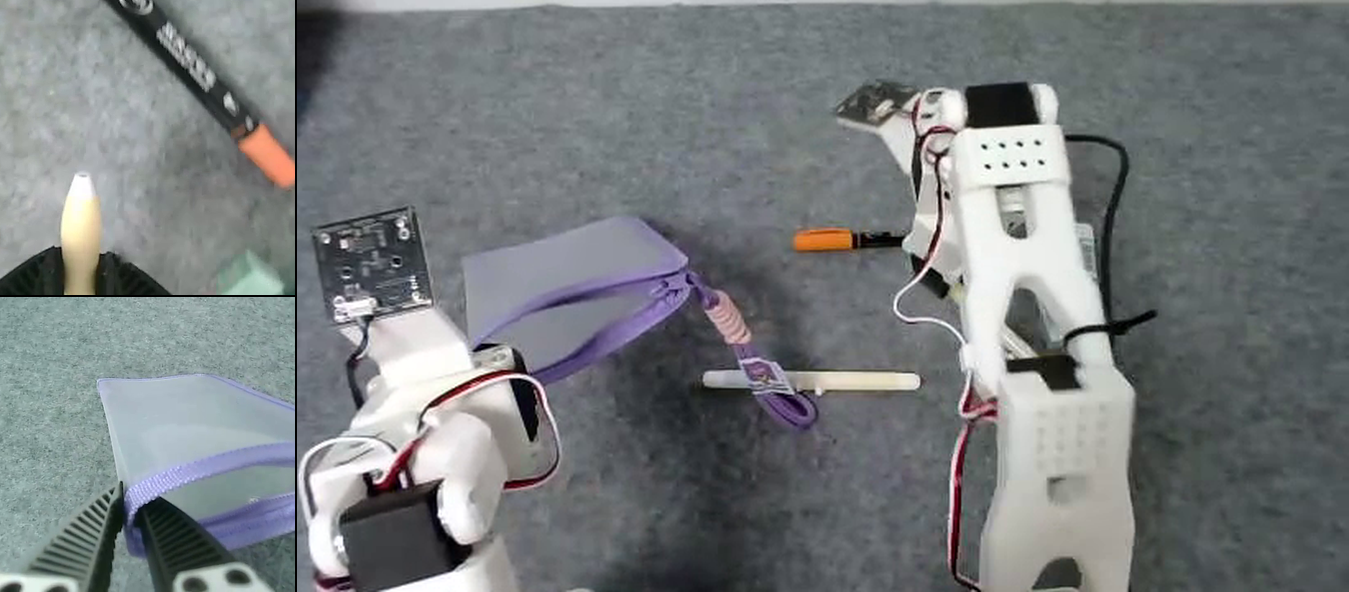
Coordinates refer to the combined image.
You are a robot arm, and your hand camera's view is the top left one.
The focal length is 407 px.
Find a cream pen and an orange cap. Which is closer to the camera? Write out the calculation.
Cream pen: pixel (80, 233), depth ≈ 11.7 cm
Orange cap: pixel (270, 156), depth ≈ 14.6 cm
Depths: 11.7 < 14.6
Closer: cream pen
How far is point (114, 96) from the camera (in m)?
0.147
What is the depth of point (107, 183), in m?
0.162
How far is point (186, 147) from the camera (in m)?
0.155
